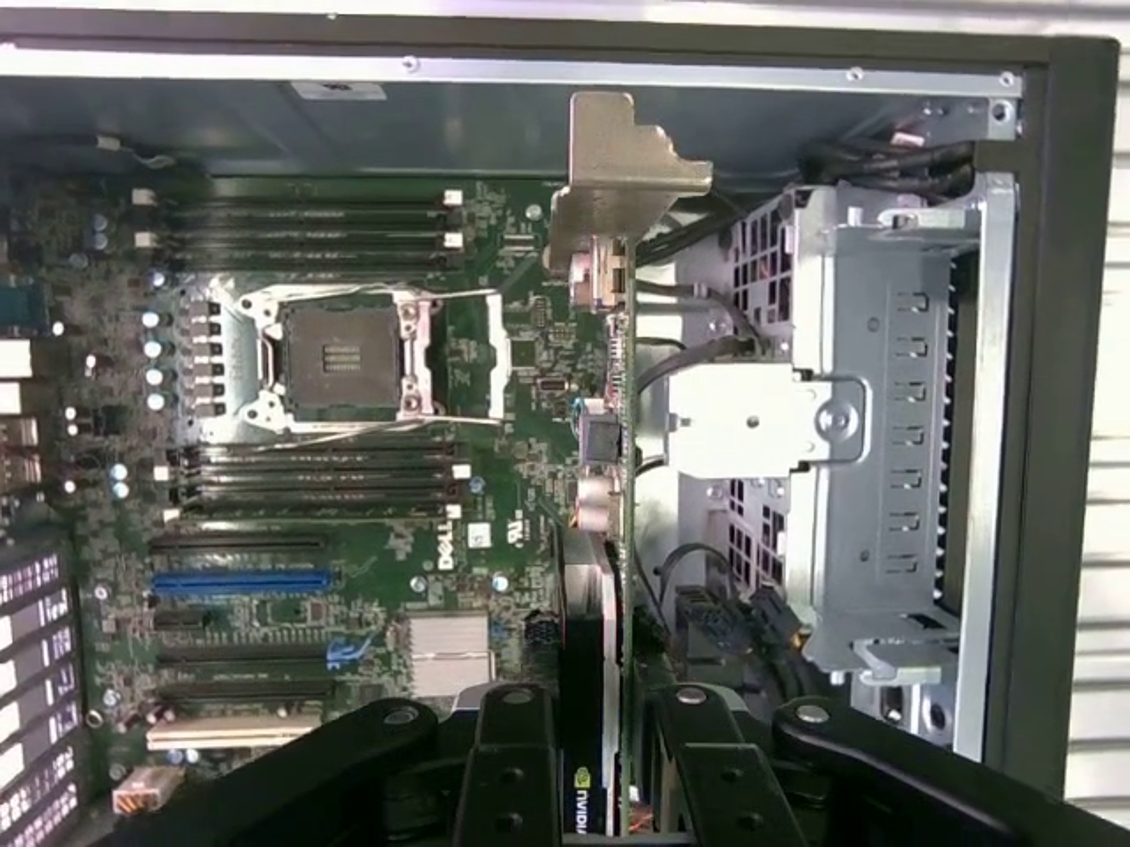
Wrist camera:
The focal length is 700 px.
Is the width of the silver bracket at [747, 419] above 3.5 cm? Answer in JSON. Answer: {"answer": true}
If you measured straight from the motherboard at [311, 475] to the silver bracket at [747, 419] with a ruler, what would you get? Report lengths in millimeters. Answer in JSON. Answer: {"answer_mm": 221}
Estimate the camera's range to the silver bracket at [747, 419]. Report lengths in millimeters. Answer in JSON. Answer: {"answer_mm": 293}
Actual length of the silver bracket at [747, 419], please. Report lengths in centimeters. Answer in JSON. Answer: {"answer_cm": 8.4}
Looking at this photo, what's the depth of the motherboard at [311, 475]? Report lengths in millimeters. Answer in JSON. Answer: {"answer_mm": 360}
